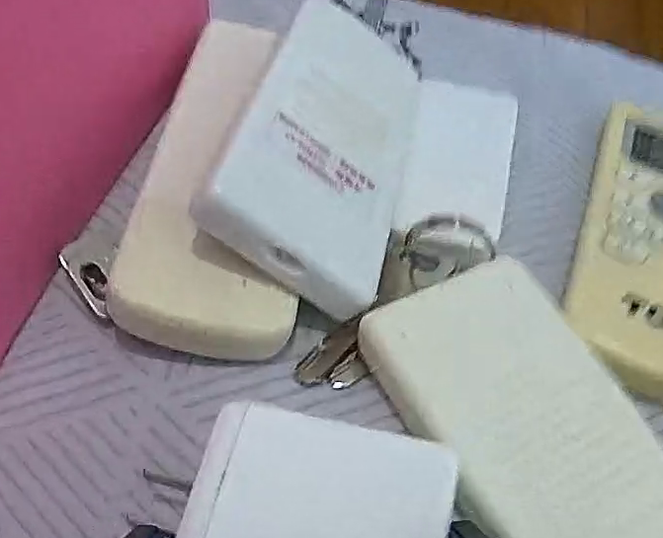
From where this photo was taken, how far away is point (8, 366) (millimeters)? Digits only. 197
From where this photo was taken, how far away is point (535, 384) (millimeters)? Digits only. 177
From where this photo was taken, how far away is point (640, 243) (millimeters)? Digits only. 213
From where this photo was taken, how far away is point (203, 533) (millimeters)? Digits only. 125
